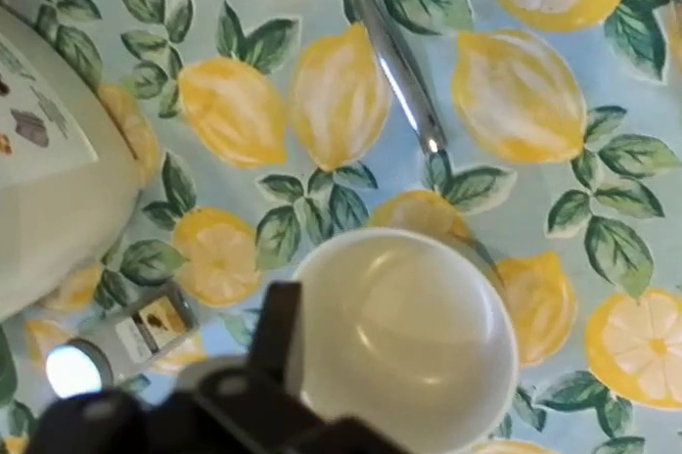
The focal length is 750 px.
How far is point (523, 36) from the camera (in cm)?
42.3
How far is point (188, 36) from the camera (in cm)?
49.8
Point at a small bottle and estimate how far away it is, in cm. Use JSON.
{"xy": [135, 335], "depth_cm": 50.7}
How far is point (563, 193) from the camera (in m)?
0.439
